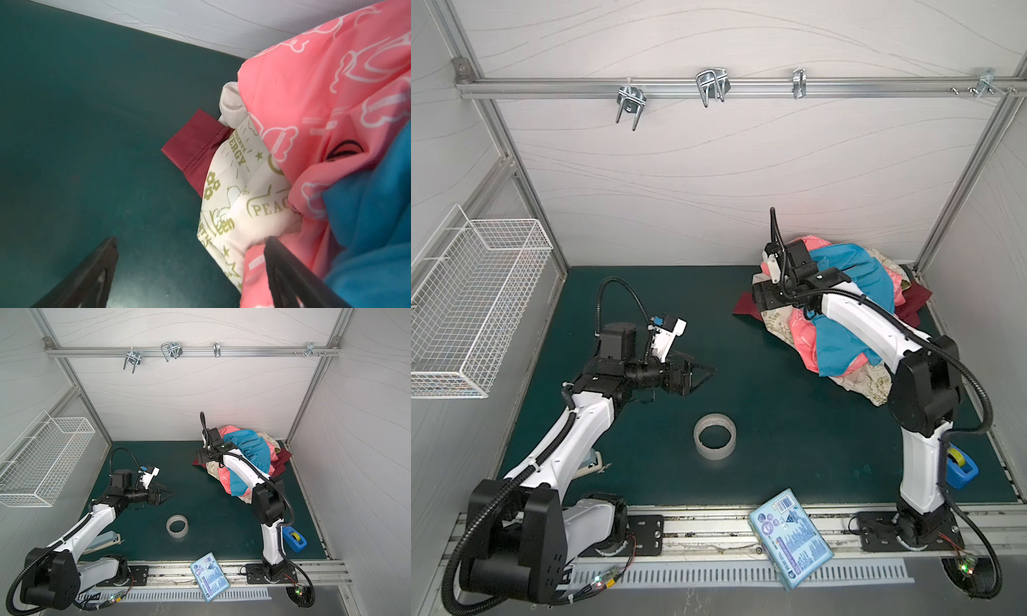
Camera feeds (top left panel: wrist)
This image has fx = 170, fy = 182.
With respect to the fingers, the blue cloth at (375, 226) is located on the right.
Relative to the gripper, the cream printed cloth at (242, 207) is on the right.
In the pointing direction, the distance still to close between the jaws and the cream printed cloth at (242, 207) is eight centimetres.
